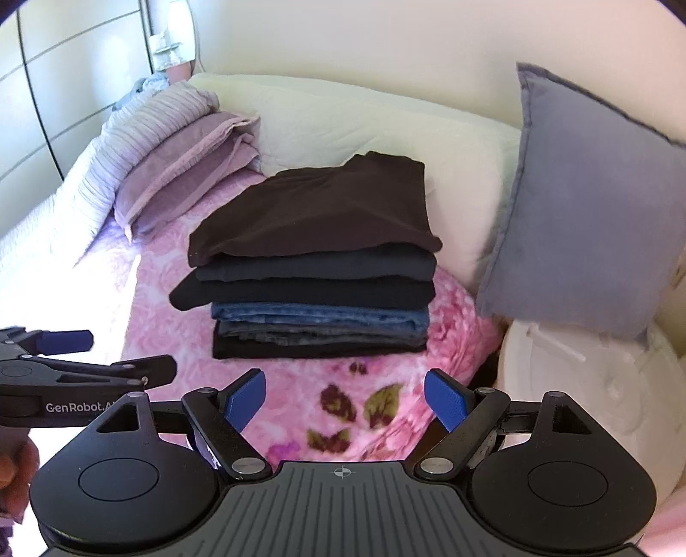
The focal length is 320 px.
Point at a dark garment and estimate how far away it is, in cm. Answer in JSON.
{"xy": [389, 260], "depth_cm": 40.2}
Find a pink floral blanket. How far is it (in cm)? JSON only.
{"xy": [341, 408], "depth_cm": 45.0}
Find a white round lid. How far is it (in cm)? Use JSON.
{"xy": [615, 389], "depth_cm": 42.3}
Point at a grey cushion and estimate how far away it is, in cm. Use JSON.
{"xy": [591, 238], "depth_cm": 38.0}
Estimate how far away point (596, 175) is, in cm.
33.1
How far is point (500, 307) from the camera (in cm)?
53.3
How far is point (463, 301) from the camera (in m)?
0.57
